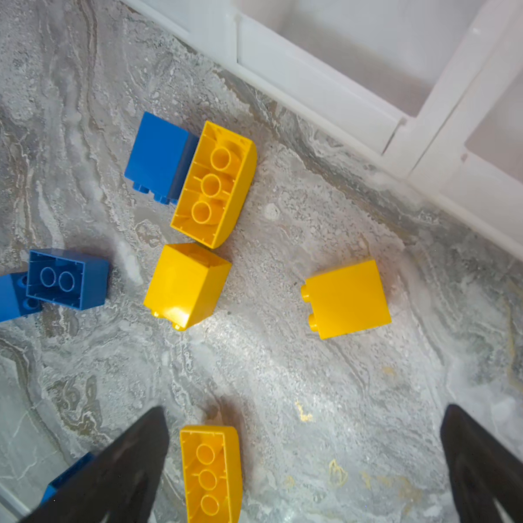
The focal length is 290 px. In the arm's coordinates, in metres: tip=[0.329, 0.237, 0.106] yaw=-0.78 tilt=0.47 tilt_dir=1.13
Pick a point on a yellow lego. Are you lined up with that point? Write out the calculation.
Yellow lego: at (347, 298)
Going straight down, the gripper lands at: (325, 337)
Gap right in the image ≈ 0.014 m
Gap up in the image ≈ 0.029 m
Image right, in the arm's axes = (cos(yaw), sin(yaw)) = (cos(-0.78), sin(-0.78)) = (0.711, -0.703)
Image up, in the arm's axes = (-sin(yaw), cos(yaw)) = (0.703, 0.711)
Move = gap right · image right + gap up · image up = 0.014 · (0.711, -0.703) + 0.029 · (0.703, 0.711) = (0.030, 0.011) m
Goal = tip + move = (0.329, 0.237) + (0.030, 0.011) = (0.359, 0.248) m
Length of the move = √(0.030² + 0.011²) = 0.032 m
Lined up (within 0.02 m)? 0.032 ≥ 0.02, so no
